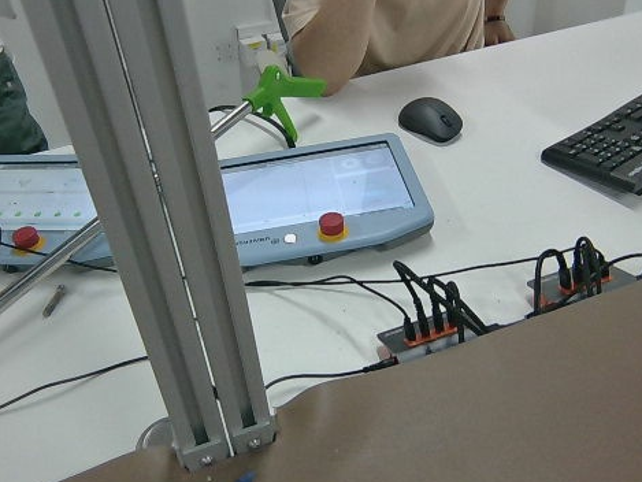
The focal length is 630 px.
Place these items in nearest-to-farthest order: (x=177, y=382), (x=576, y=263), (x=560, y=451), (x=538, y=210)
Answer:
(x=177, y=382)
(x=560, y=451)
(x=576, y=263)
(x=538, y=210)

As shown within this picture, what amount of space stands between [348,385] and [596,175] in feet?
1.671

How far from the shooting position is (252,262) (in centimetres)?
72.1

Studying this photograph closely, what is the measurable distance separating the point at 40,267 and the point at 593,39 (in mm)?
1033

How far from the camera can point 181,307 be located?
13.81 inches

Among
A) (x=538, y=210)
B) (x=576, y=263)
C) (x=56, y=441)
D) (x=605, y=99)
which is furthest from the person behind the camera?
(x=605, y=99)

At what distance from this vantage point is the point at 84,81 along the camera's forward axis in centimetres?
26.5

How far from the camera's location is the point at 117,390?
628mm

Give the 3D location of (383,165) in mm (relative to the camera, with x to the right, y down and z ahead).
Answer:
(84, -102, 842)

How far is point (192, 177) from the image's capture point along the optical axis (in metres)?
0.309

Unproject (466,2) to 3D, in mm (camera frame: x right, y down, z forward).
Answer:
(280, -461, 1198)

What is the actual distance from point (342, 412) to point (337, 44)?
721mm

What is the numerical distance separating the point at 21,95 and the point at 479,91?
909 mm

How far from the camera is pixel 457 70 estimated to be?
43.86 inches

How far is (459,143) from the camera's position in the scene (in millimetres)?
929

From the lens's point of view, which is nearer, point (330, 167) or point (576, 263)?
point (576, 263)

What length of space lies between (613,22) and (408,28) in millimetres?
415

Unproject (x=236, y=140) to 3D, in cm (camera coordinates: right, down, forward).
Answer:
(-13.3, -15.8, 98.6)

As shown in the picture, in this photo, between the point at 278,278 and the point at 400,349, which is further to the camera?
the point at 278,278

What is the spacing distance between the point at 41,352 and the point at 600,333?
546mm

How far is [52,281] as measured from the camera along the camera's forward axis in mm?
763

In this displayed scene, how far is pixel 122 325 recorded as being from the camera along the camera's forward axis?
2.287 ft
